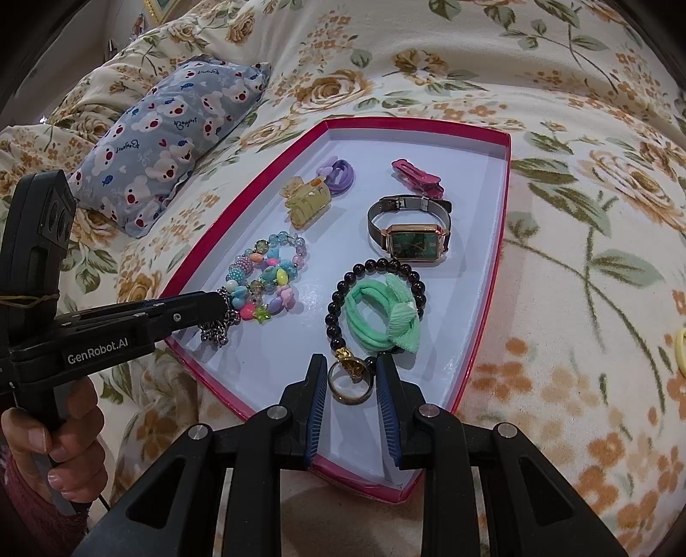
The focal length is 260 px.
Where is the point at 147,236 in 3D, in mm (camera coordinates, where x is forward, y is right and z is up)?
(387, -382, 109)

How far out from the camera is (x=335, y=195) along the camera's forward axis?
222 mm

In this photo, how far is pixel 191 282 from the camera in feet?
0.646

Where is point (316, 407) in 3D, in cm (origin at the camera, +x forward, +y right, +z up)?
(8.8, -1.1, -4.1)

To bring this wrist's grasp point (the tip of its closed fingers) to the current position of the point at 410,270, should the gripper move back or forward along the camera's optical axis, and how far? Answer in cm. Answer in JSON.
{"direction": "forward", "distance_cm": 2.6}

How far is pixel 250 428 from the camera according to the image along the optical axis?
6.9 cm

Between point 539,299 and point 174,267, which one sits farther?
point 174,267

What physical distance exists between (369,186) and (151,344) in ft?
0.666

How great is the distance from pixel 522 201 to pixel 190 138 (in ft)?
2.074

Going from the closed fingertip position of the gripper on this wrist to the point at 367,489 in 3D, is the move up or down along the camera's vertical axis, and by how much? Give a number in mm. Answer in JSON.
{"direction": "down", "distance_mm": 38}

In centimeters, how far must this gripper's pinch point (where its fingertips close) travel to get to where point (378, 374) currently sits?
2.1

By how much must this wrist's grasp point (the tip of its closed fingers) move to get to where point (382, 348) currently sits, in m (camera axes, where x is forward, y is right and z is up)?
(0.000, 0.016, 0.009)

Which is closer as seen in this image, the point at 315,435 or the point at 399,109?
the point at 315,435

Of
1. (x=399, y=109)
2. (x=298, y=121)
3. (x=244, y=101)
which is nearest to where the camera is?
(x=399, y=109)

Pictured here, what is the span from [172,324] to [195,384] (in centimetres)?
6.2

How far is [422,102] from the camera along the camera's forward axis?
326 mm

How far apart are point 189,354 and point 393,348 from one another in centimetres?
14.4

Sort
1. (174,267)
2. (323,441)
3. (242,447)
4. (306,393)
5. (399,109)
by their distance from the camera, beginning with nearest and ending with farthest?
(242,447) → (306,393) → (323,441) → (174,267) → (399,109)

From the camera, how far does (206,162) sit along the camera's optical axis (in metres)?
0.502

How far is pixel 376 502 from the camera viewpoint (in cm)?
8.8

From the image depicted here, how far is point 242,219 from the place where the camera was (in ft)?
0.737

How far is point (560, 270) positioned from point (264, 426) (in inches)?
7.12

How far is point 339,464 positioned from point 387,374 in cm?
5.4

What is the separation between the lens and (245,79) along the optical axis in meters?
0.478

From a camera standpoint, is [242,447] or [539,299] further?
[539,299]

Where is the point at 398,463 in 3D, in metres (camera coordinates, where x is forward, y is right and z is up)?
(0.067, 0.015, -0.051)

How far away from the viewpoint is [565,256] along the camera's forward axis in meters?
0.133
